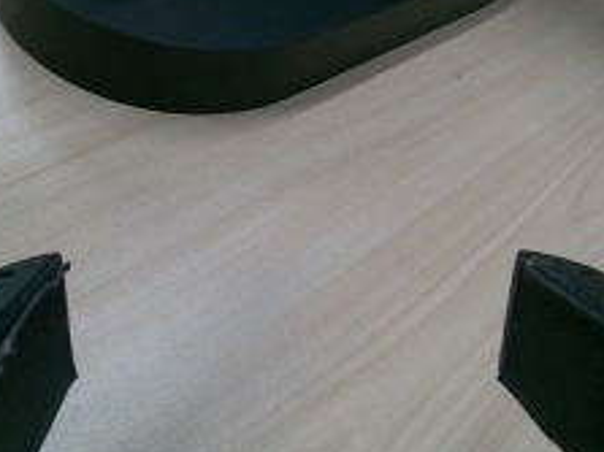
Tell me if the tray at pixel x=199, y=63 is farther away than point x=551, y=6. No.
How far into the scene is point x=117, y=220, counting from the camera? 17.9 cm, roughly.
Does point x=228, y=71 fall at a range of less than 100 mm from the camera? No.
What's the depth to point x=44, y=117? It's 19.3 cm away.
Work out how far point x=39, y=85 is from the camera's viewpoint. Close to 20.0 cm.
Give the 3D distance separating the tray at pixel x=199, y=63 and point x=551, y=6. I'd say 22.9 cm.
